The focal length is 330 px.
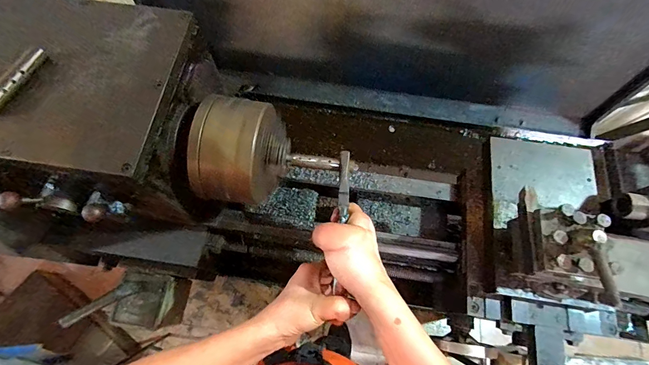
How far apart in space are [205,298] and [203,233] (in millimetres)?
994

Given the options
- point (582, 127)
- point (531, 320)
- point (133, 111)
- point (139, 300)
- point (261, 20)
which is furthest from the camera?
point (582, 127)

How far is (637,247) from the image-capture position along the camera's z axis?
40.2 cm

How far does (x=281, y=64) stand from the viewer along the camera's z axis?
0.727 m

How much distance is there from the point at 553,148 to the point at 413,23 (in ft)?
1.049

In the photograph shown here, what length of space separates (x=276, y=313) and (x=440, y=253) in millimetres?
264

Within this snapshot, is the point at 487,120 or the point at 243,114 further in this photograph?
the point at 487,120

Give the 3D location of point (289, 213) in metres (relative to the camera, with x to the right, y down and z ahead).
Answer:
(-0.059, 0.051, 0.541)

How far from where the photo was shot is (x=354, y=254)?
33.6 centimetres

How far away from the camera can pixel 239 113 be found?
0.351 metres

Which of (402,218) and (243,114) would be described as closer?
(243,114)

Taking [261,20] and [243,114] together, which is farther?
[261,20]

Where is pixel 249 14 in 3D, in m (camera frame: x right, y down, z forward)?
(-0.145, -0.325, 0.627)

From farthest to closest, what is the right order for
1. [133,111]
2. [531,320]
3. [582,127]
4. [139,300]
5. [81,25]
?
[582,127]
[139,300]
[531,320]
[81,25]
[133,111]

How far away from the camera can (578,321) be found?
1.428 ft

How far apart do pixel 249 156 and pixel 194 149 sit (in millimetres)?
58

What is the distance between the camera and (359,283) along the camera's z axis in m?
0.326

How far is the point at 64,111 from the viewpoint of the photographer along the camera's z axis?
1.048 ft

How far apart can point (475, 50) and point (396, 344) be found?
566 mm

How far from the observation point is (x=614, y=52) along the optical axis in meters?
0.590

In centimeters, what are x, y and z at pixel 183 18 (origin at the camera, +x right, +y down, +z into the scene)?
(-15.5, -17.9, 35.4)

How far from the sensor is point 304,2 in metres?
0.586

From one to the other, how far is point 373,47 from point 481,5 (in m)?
0.200
